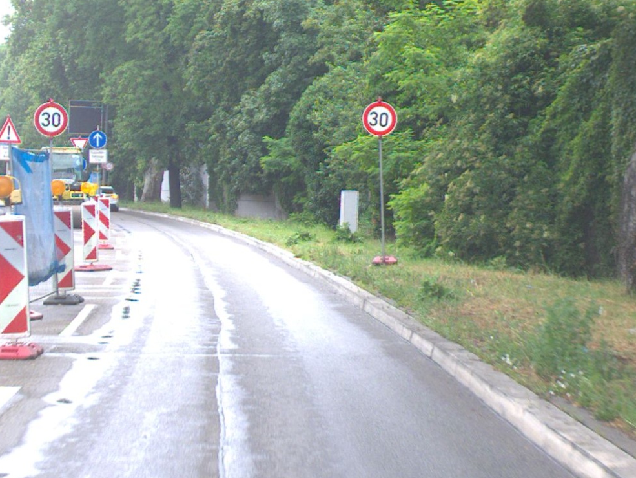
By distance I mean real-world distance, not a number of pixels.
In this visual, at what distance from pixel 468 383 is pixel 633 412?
4.34 meters

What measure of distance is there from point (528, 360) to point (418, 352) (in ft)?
9.80

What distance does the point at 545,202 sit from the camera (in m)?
40.6

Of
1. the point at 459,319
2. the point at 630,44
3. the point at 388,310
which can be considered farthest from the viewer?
the point at 630,44

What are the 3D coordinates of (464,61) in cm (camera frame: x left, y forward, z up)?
(-346, 5231, 415)

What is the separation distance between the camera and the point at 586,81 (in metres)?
41.3

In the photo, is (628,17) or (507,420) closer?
(507,420)

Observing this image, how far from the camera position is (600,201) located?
130 ft

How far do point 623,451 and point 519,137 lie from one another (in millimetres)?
30681

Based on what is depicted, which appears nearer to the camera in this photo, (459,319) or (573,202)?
(459,319)

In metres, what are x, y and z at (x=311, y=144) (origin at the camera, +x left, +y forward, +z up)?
(0.23, 78.85, 3.34)

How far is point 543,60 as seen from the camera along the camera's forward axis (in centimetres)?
4248

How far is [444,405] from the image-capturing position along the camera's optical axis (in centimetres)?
1605

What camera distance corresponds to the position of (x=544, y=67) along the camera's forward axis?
42.6 m

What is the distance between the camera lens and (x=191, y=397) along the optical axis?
53.1 feet

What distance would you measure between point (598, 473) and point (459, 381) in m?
6.24

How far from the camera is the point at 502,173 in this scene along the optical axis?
135 ft

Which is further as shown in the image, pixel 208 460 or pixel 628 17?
pixel 628 17

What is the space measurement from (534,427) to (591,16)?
29806mm

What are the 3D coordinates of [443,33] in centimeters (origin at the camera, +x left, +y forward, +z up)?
(-259, 4556, 420)

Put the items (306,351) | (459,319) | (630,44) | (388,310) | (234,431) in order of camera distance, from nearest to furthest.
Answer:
(234,431), (306,351), (459,319), (388,310), (630,44)

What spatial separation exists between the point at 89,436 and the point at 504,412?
337 cm

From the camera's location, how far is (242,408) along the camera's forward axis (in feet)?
50.6
